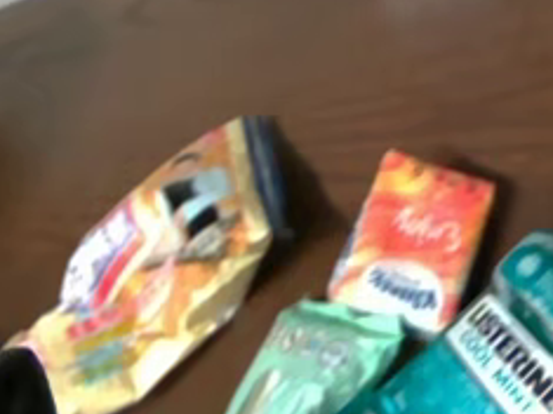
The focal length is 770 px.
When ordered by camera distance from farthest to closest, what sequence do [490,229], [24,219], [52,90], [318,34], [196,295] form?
[52,90], [24,219], [318,34], [196,295], [490,229]

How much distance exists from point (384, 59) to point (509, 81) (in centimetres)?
9.3

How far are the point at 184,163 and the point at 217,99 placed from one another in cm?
11.5

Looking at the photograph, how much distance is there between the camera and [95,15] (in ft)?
2.43

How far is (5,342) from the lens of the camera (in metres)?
0.53

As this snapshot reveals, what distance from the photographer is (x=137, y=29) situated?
67.4cm

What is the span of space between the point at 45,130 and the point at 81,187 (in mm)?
109

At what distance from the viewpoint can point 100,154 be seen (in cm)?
59.1

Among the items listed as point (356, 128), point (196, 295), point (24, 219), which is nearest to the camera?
point (196, 295)

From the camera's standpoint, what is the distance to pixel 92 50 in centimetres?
69.9

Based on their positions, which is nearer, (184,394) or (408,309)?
(408,309)

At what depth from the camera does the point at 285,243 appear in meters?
0.42

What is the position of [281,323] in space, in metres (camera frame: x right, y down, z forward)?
(0.004, 0.051, 0.353)

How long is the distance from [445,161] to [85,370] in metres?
0.20

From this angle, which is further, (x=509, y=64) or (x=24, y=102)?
(x=24, y=102)

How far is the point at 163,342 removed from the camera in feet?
1.32

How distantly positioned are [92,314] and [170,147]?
0.510 ft

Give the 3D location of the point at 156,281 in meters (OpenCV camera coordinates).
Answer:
(-0.058, 0.036, 0.407)

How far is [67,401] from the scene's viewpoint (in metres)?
0.40

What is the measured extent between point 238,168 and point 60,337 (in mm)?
120

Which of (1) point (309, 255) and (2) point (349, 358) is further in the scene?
(1) point (309, 255)

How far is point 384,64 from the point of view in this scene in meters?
0.45

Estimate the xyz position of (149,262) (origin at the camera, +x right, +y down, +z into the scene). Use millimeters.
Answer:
(-61, 26, 406)
